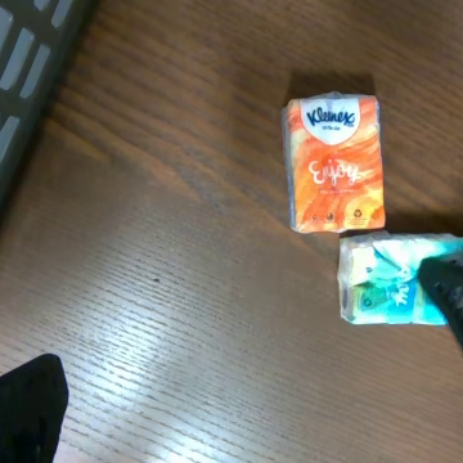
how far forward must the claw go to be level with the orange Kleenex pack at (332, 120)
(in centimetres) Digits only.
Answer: 16.3
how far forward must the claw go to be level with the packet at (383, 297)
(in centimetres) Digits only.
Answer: 12.6
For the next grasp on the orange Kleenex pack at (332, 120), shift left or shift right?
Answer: right
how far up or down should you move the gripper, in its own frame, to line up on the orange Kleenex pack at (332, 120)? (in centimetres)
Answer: 2.7 up
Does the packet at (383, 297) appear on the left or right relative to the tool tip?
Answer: right
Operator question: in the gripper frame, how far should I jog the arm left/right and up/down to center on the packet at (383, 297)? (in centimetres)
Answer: 6.6 right and 6.5 down
